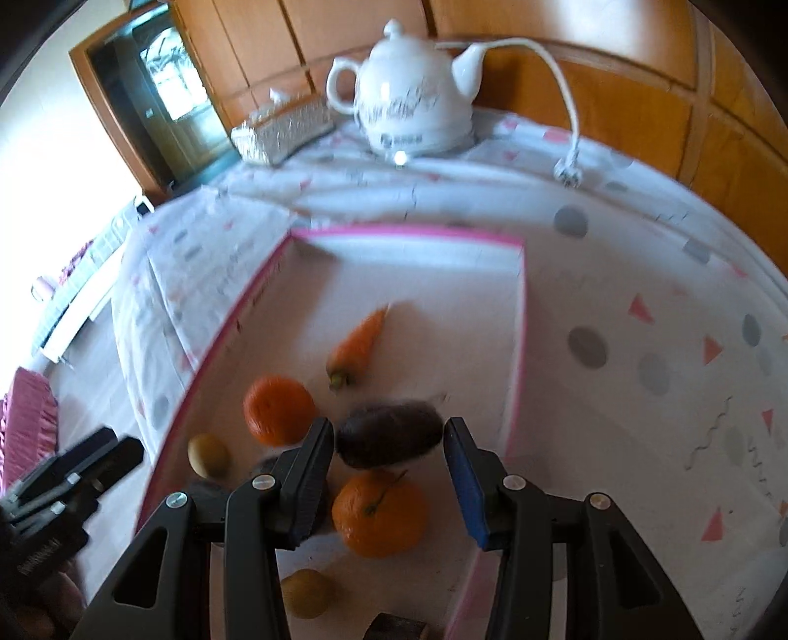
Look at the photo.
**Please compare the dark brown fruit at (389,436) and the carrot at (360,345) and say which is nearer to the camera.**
The dark brown fruit is in front.

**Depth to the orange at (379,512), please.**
Estimated at 10.4 centimetres.

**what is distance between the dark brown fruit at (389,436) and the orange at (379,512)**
Just about 3.1 centimetres.

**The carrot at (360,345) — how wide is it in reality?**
Probably around 2.0 centimetres.

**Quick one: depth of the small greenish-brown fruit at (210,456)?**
It's about 14.7 centimetres away.

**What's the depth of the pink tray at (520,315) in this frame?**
Looks like 14.9 centimetres.

